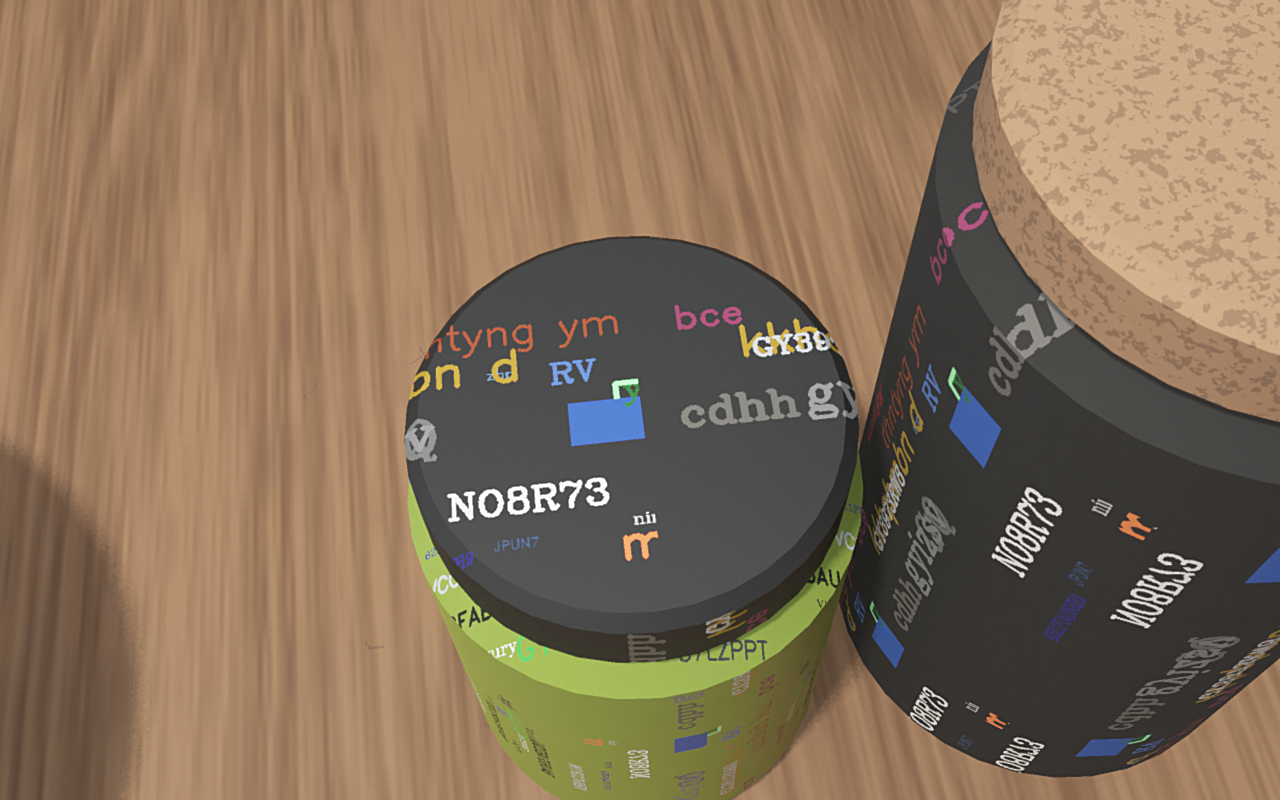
### Which is the more faraway one, the spot at pixel column 445, row 53 or the jar at column 636, row 512?
spot at pixel column 445, row 53

### Which is the more faraway one, the spot at pixel column 430, row 456 or the spot at pixel column 405, row 580?
spot at pixel column 405, row 580

### Which is the more faraway one, the spot at pixel column 1041, row 108 or the spot at pixel column 720, row 607?
spot at pixel column 720, row 607

### Which is the more faraway one, the spot at pixel column 761, row 510 or the spot at pixel column 1067, row 123?
spot at pixel column 761, row 510

### Distance, the spot at pixel column 430, row 456 to the spot at pixel column 405, row 580, in inches? Number only.
4.1

